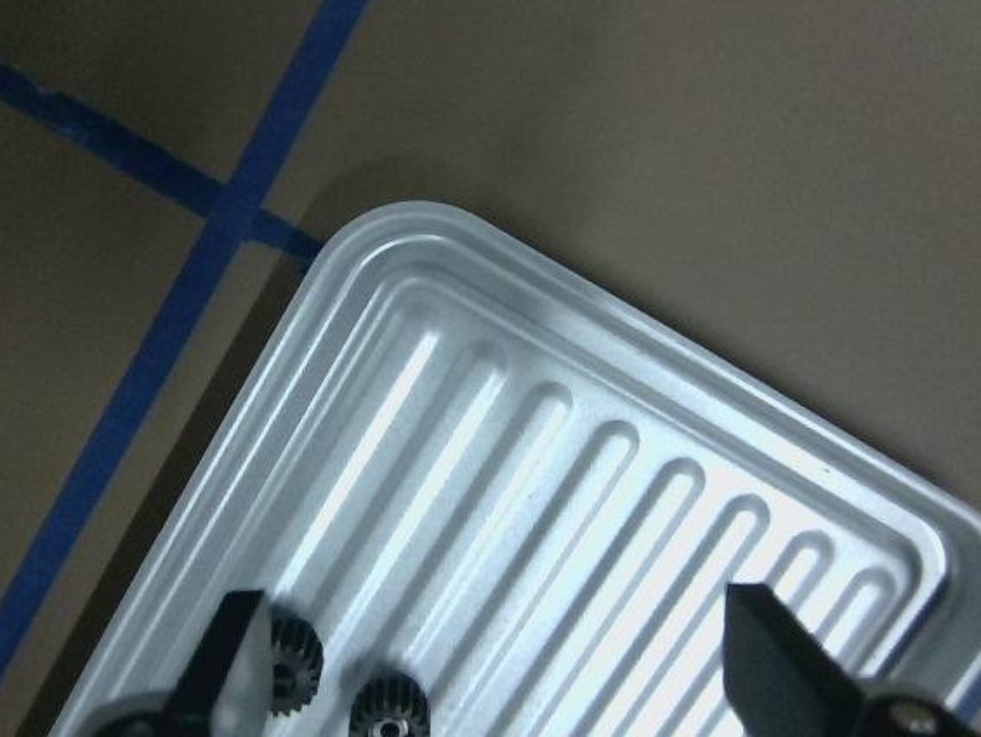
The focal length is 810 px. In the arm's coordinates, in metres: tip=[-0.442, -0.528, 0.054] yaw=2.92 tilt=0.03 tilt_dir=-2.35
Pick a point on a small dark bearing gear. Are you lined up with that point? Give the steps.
Small dark bearing gear: pixel (391, 706)
Going straight down, the gripper lands at: (475, 520)
Gap right in the picture ≈ -0.023 m
Gap up in the picture ≈ -0.045 m
Picture right, in the arm's axes = (cos(yaw), sin(yaw)) = (cos(2.92), sin(2.92)) = (-0.976, 0.220)
Picture up, in the arm's axes = (-sin(yaw), cos(yaw)) = (-0.220, -0.976)
Move = gap right × picture right + gap up × picture up = -0.023 × (-0.976, 0.220) + (-0.045) × (-0.220, -0.976) = (0.032, 0.039) m
Goal = tip + move = (-0.442, -0.528) + (0.032, 0.039) = (-0.410, -0.489) m
Length of the move = √(0.032² + 0.039²) = 0.050 m
Lined up (within 0.02 m)? 0.050 ≥ 0.02, so no
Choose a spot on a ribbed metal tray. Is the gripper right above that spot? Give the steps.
Ribbed metal tray: pixel (507, 489)
Going straight down, the gripper lands at: (475, 520)
Gap right in the picture ≈ 0.009 m
Gap up in the picture ≈ 0.009 m
Picture right, in the arm's axes = (cos(yaw), sin(yaw)) = (cos(2.92), sin(2.92)) = (-0.976, 0.220)
Picture up, in the arm's axes = (-sin(yaw), cos(yaw)) = (-0.220, -0.976)
Move = gap right × picture right + gap up × picture up = 0.009 × (-0.976, 0.220) + 0.009 × (-0.220, -0.976) = (-0.011, -0.007) m
Goal = tip + move = (-0.442, -0.528) + (-0.011, -0.007) = (-0.453, -0.535) m
Length of the move = √((-0.011)² + (-0.007)²) = 0.013 m
Lined up (within 0.02 m)? 0.013 < 0.02, so yes
